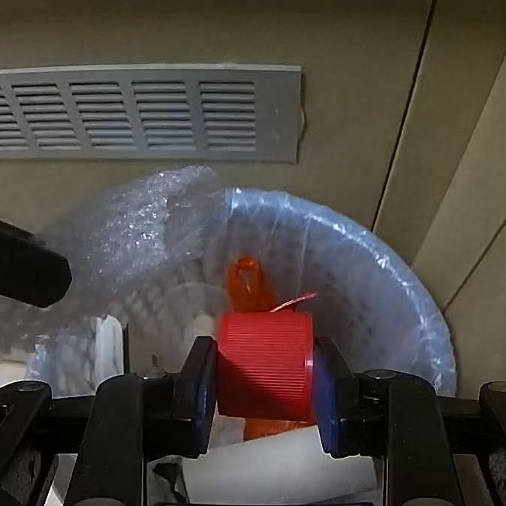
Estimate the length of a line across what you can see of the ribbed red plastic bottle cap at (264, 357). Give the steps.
Real size: about 2.8 cm
Opposite edges: (263, 417), (266, 312)
Size in the image = sqrt((266 - 263)^2 + (417 - 312)^2) = 105 px
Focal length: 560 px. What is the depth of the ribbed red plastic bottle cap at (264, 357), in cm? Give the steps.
Depth = focal length * real size / size in the image = 560 * 2.8 / 105 = 14.9 cm
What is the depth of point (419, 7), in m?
0.243
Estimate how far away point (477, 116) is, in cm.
30.1
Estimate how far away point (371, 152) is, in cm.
33.6
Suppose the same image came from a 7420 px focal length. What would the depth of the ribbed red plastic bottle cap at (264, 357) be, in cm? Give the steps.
Depth = focal length * real size / size in the image = 7420 * 2.8 / 105 = 197.9 cm
